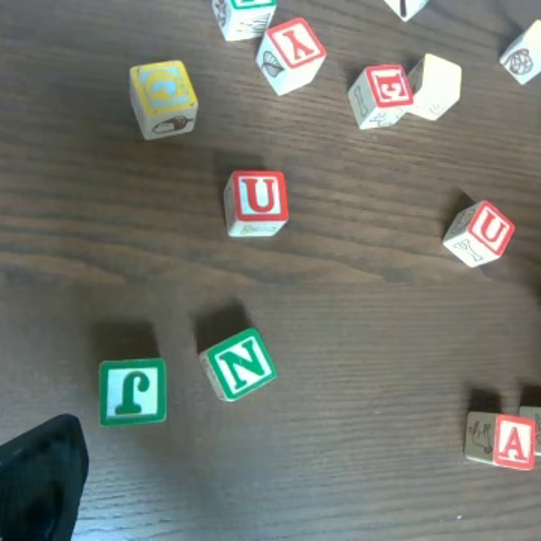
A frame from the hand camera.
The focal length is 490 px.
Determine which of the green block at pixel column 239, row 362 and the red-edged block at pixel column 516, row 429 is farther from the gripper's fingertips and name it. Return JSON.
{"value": "red-edged block"}

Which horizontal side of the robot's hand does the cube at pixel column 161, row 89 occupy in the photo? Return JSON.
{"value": "left"}

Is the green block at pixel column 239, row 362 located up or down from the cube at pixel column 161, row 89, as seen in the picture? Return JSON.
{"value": "down"}

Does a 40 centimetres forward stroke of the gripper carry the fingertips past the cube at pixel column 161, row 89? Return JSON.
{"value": true}

